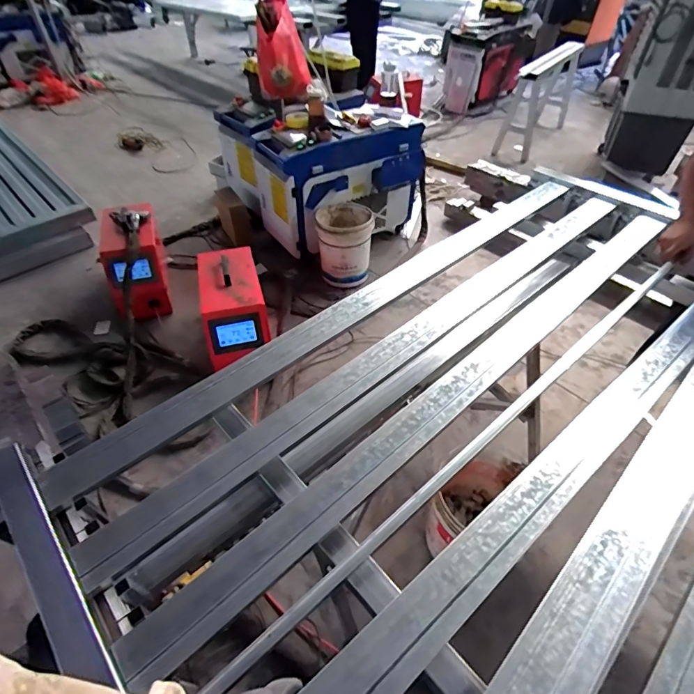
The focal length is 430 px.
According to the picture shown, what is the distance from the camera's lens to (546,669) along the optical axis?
1.559 feet

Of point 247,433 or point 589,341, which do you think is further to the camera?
point 589,341

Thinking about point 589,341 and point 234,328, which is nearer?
point 589,341

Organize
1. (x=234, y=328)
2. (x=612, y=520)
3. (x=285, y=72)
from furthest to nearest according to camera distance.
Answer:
(x=285, y=72)
(x=234, y=328)
(x=612, y=520)

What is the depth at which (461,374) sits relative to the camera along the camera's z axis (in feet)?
2.896

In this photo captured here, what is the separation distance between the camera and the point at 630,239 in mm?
1253

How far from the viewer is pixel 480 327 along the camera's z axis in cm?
116.3

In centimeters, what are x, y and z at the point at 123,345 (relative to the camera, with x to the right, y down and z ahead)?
(-113.9, -0.5, 217.4)

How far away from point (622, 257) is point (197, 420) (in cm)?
118.0

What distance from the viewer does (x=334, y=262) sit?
231.8cm

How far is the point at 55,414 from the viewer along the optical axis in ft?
5.676

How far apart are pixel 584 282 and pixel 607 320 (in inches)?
5.59

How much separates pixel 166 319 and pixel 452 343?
67.73 inches

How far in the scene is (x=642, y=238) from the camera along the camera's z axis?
125.0 centimetres

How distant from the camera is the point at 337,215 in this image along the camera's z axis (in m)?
2.407

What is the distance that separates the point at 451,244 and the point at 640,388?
1.958 ft

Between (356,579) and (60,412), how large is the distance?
158.7 centimetres

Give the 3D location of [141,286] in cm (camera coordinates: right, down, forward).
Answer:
(-109.7, -32.5, 227.0)

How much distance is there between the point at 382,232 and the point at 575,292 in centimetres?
179.7

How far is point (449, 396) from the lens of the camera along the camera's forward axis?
84.0 cm

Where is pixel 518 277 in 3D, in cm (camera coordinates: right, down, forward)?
(45.8, -18.5, 113.6)

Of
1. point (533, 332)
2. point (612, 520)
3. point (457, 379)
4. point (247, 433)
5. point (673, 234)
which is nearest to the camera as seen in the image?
point (612, 520)

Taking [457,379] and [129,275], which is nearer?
[457,379]
